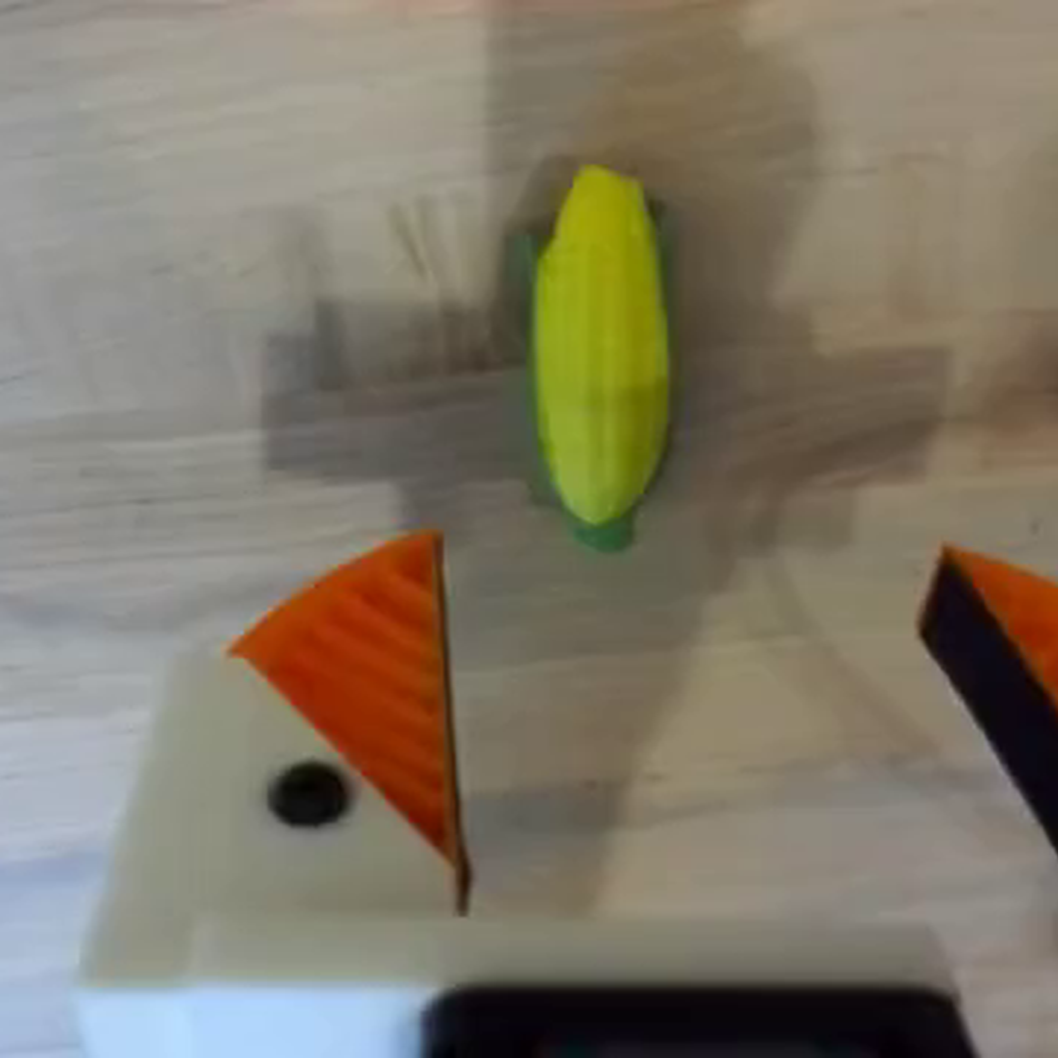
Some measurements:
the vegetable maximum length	9.3 centimetres
